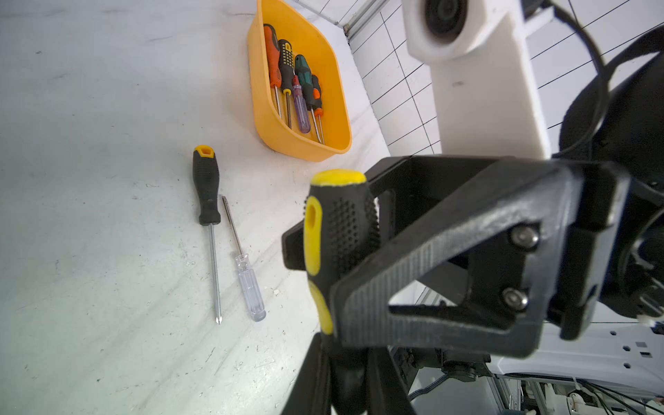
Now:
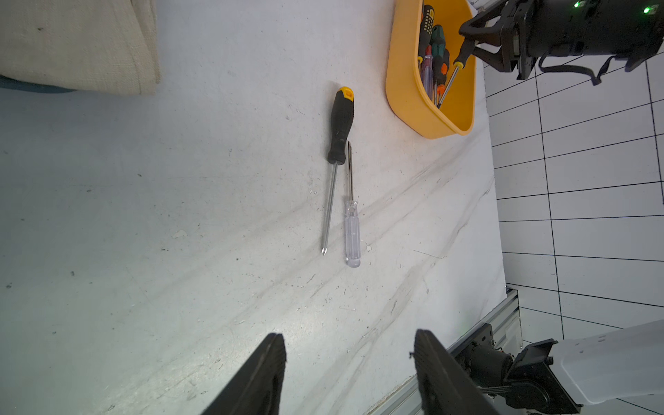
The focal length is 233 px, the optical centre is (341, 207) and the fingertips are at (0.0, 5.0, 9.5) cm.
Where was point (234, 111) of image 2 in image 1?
[53, 215]
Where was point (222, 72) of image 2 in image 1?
[20, 177]
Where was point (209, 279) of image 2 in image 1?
out of view
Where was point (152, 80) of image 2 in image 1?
out of view
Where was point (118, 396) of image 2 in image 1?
out of view
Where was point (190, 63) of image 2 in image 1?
out of view
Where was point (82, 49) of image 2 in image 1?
out of view
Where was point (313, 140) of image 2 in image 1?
[178, 209]
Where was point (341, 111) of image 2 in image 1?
[200, 172]
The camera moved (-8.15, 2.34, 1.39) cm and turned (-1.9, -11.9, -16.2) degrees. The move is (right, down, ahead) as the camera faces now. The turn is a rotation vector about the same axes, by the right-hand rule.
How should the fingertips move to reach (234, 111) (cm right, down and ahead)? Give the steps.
In image 1: (53, 215)
Lens distortion: small
With the camera's turn undone = (53, 215) rotated by (1.9, 11.9, 16.2) degrees = (158, 147)
Disparity in x = 158 - 234 = -76 px
Pixels from centre = 158 - 341 = -183 px
Depth = (focal length * move right - pixels from centre * move ahead) / disparity = (233 * (-8.15) - (-183) * 1.39) / (-76) = (-1898.95 - (-254.37)) / (-76) = -1644.58 / (-76) = 21.6 cm
Right of the camera ≈ -9.9 cm
Down from the camera ≈ -8.4 cm
Offset = (right, down, depth) - fingertips = (-9.9, -8.4, 21.6) - (0.0, 5.0, 9.5) = (-9.9, -13.4, 12.1) cm
Between the fingers? no
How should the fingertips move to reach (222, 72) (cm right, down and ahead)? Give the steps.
In image 1: (20, 177)
Lens distortion: small
With the camera's turn undone = (20, 177) rotated by (1.9, 11.9, 16.2) degrees = (144, 111)
Disparity in x = 144 - 222 = -78 px
Pixels from centre = 144 - 341 = -197 px
Depth = (focal length * move right - pixels from centre * move ahead) / disparity = (233 * (-8.15) - (-197) * 1.39) / (-78) = (-1898.95 - (-273.83)) / (-78) = -1625.12 / (-78) = 20.8 cm
Right of the camera ≈ -10.6 cm
Down from the camera ≈ -11.3 cm
Offset = (right, down, depth) - fingertips = (-10.6, -11.3, 20.8) - (0.0, 5.0, 9.5) = (-10.6, -16.3, 11.3) cm
Between the fingers? no
